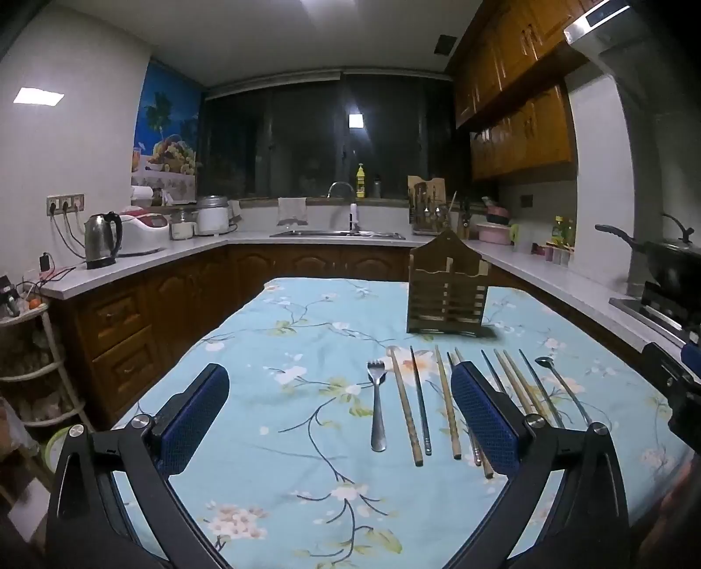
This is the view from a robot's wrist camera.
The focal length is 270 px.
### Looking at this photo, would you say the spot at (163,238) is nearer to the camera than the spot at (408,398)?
no

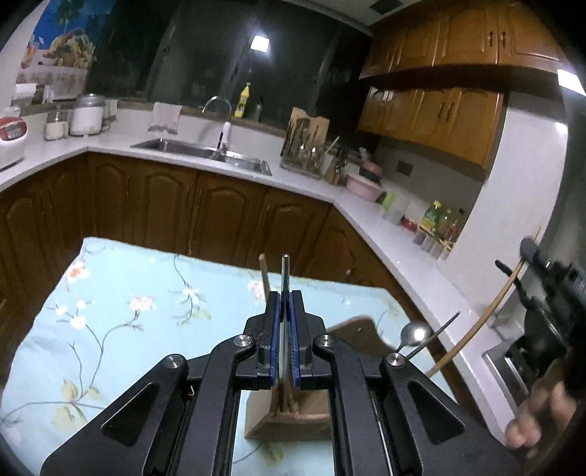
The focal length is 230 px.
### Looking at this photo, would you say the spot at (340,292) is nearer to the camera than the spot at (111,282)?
no

